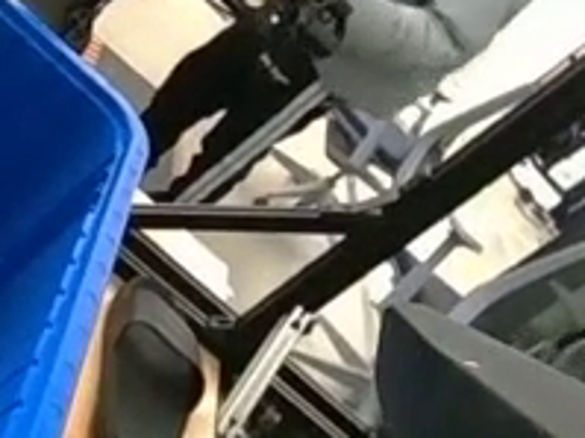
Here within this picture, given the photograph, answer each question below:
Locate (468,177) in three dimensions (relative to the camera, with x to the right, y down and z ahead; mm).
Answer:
(157, -39, 928)

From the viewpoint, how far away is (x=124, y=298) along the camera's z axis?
911 millimetres

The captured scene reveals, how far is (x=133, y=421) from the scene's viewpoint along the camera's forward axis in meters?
0.801

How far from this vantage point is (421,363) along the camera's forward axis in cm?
9.9

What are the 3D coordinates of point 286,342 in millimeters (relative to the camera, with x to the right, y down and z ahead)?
(-11, 126, 997)

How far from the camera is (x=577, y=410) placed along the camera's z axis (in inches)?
3.30

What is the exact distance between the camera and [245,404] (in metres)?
0.980

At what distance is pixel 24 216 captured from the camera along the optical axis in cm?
73.4

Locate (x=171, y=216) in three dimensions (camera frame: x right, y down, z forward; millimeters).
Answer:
(-125, -3, 964)

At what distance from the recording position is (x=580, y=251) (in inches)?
119.28

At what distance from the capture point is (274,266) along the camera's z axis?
3.526 ft

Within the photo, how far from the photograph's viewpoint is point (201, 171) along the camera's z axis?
8.309ft
